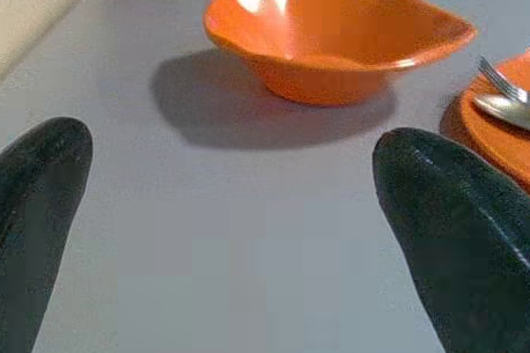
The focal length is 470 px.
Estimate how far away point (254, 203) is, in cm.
26.8
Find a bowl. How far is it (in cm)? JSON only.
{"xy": [329, 44], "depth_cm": 41.9}
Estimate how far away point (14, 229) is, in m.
0.065
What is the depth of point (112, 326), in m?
0.201
